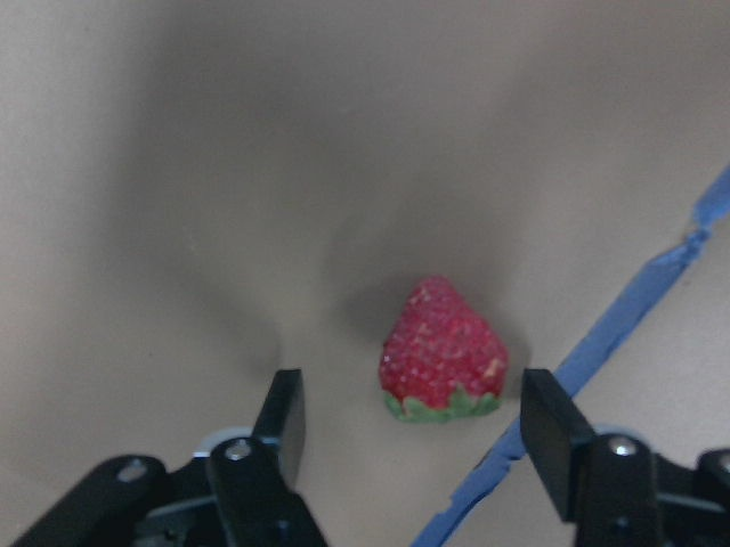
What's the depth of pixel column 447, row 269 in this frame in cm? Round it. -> 14
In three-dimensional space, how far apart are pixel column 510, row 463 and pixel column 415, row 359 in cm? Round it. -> 6
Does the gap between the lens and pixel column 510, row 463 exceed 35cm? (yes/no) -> No
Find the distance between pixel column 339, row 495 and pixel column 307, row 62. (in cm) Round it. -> 13
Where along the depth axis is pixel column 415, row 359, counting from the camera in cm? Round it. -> 13
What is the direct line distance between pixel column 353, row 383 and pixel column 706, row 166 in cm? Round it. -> 11
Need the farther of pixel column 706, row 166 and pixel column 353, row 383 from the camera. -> pixel column 353, row 383
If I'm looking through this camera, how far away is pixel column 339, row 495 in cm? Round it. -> 17
